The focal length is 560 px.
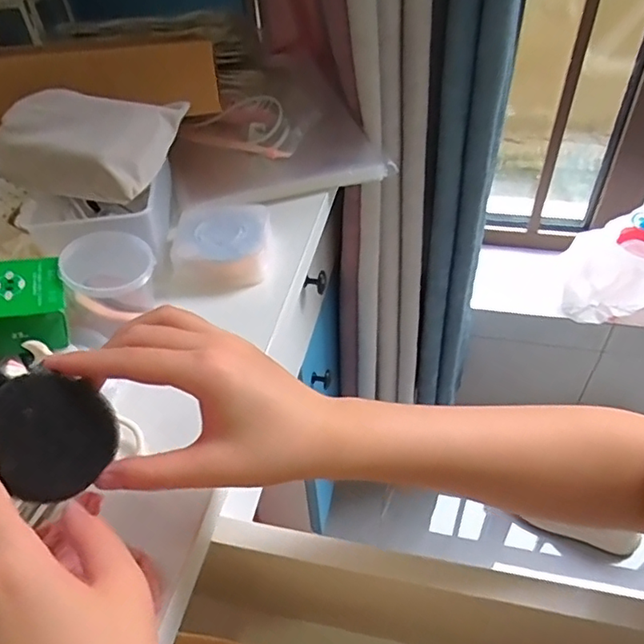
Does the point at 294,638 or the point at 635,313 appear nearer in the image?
the point at 294,638

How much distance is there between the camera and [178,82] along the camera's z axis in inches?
19.55

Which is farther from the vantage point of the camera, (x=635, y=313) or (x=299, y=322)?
(x=635, y=313)

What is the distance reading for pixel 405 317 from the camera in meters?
0.851

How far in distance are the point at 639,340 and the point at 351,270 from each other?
58.2 cm

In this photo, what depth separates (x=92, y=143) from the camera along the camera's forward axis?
0.402 meters

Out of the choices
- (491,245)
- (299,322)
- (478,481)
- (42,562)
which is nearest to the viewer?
(42,562)

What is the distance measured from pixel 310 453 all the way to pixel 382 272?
51.8cm

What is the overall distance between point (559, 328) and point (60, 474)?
0.941m

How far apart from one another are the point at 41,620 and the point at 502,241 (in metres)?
1.096

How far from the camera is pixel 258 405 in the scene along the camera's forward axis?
0.267 metres

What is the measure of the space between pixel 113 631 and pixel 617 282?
96.5cm

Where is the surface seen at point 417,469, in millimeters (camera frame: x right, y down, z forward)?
(50, 78, 296)

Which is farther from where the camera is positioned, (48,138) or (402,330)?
(402,330)

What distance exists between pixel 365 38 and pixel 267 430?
1.443 ft

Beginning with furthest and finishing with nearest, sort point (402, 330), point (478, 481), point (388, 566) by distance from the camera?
1. point (402, 330)
2. point (388, 566)
3. point (478, 481)

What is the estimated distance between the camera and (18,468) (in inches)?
9.23

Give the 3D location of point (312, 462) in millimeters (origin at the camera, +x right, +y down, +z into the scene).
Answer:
(-5, 71, 280)

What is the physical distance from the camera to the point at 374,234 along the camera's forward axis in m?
0.725

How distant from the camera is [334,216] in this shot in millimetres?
708

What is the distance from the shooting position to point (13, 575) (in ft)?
0.600

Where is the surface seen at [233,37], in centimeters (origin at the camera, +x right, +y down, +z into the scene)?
(-9.9, -31.8, 62.3)

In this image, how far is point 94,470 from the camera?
0.255m
